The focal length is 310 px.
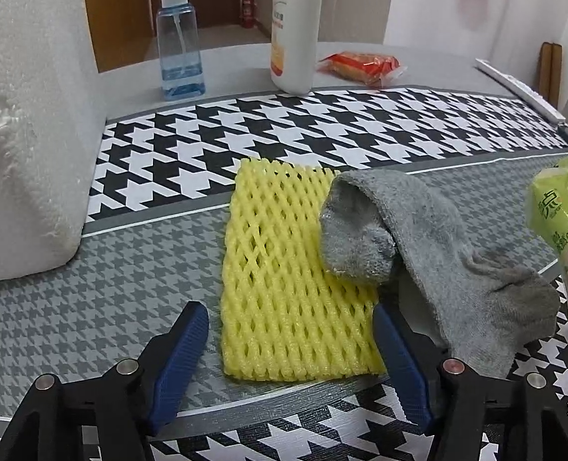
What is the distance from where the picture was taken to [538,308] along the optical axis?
0.109 metres

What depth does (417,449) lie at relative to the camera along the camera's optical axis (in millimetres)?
92

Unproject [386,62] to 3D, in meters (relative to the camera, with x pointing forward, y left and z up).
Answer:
(0.275, -0.108, 0.176)

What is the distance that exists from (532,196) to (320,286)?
0.108m

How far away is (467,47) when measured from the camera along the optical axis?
1.185 m

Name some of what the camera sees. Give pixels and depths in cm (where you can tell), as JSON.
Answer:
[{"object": "grey sock", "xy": [427, 257], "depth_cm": 11.9}, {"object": "blue spray bottle", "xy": [180, 43], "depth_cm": 21.6}, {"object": "white pump bottle", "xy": [297, 13], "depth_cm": 19.8}, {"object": "red snack packet", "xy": [362, 65], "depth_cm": 27.6}, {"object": "yellow foam net", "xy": [287, 272]}]

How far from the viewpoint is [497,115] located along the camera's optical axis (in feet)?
0.935

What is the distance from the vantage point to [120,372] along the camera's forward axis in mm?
71

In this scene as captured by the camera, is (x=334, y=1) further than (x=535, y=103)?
Yes

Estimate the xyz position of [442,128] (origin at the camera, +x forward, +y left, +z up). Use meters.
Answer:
(0.244, -0.146, 0.094)

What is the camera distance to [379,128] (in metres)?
0.231

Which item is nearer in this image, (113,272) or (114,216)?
(113,272)

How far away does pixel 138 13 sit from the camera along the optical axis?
1939 millimetres

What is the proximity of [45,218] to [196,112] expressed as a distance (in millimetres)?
159

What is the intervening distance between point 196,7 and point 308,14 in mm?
3595

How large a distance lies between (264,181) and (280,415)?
108 mm

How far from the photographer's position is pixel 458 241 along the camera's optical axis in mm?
145

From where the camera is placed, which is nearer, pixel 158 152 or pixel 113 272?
pixel 113 272
